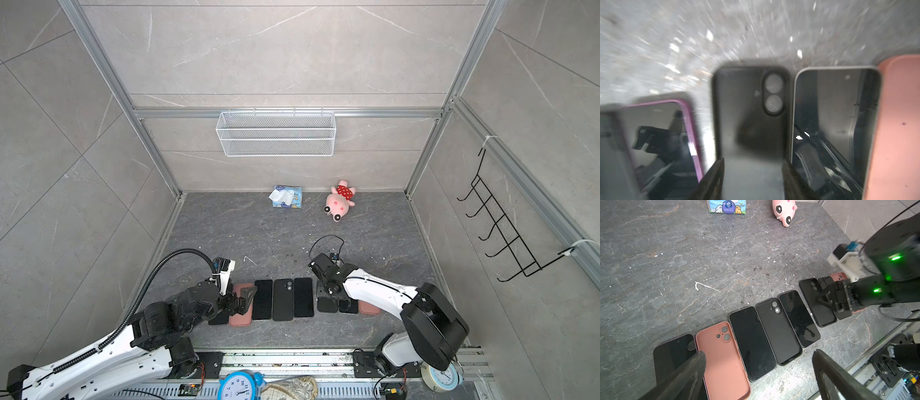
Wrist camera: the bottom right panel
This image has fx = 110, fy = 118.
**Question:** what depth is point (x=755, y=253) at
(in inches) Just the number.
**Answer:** 15.4

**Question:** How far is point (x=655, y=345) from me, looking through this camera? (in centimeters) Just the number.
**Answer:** 22.4

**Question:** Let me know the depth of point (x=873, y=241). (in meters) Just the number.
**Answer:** 0.174

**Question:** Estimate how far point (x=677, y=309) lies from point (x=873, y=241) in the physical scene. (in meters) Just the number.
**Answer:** 0.392

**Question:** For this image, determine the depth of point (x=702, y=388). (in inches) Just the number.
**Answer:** 8.2

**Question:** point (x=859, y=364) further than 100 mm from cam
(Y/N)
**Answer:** Y.

